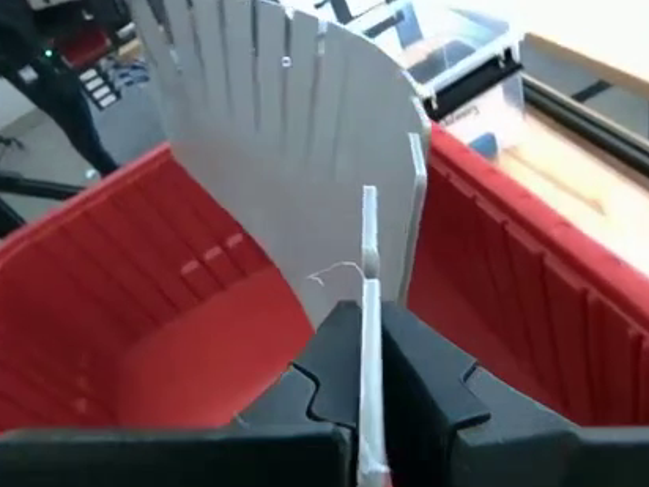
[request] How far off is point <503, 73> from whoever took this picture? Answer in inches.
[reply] 21.1 inches.
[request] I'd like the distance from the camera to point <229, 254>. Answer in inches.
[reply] 24.6 inches.
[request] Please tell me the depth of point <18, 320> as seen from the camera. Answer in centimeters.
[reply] 51.9 centimeters.
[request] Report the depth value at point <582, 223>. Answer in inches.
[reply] 20.2 inches.
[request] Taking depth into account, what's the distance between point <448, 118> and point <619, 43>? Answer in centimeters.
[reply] 26.6 centimeters.
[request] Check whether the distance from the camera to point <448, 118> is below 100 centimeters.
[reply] Yes.
